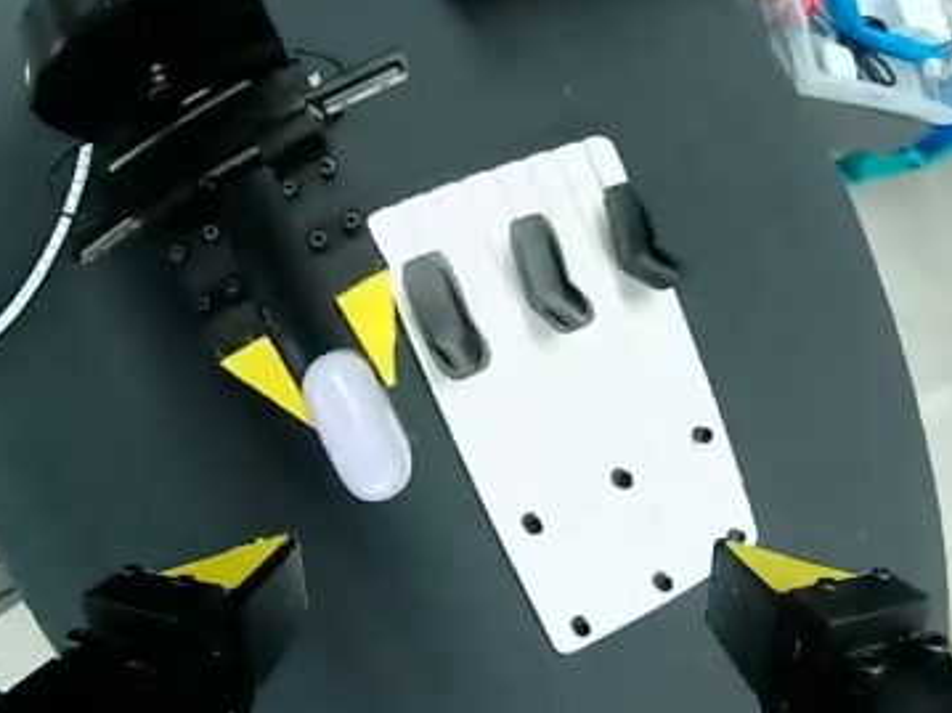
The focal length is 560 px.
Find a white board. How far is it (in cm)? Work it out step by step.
Pixel: (568, 412)
Edges: (454, 440), (694, 340)
Apparent size = sqrt((694 - 454)^2 + (440 - 340)^2) = 260 px
True size ≈ 16.1 cm
Distance = focal length * true size / apparent size = 560 * 16.1 / 260 = 34.7 cm
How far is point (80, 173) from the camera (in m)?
0.262
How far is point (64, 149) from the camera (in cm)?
27.5
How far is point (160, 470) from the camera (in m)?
0.287
